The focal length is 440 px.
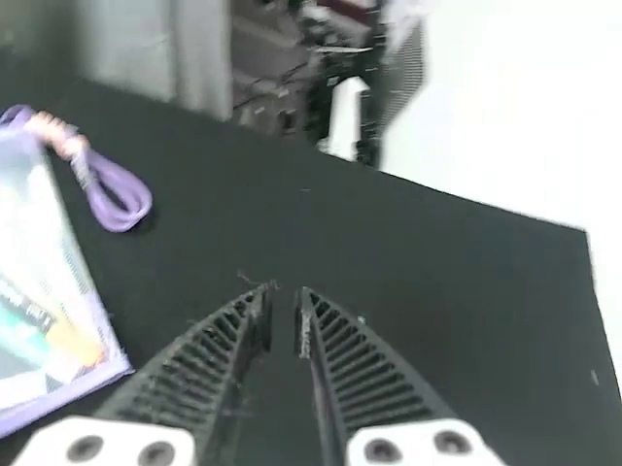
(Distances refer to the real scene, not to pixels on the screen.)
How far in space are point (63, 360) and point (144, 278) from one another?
7.9cm

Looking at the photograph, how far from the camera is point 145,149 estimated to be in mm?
398

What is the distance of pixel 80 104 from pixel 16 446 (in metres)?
0.28

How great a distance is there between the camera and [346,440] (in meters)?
0.08

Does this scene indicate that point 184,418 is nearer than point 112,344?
Yes

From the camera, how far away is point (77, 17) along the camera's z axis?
51.4cm

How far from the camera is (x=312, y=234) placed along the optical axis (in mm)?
413

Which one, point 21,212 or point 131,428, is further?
point 21,212

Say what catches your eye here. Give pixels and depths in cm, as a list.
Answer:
- strap [112,195]: 37.2 cm
- pouch [24,223]: 34.1 cm

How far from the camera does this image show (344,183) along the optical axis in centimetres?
44.9

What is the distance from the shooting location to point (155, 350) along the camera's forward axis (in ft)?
1.09

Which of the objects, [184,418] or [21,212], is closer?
[184,418]

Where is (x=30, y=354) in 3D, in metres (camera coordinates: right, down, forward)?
(-0.191, 0.088, 0.307)

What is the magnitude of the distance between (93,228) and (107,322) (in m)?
0.08

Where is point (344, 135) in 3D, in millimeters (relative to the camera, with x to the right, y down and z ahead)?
(99, -236, 1129)

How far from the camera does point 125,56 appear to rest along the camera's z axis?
571mm

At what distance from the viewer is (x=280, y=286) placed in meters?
0.38

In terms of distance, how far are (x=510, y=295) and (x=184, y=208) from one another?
0.33 m
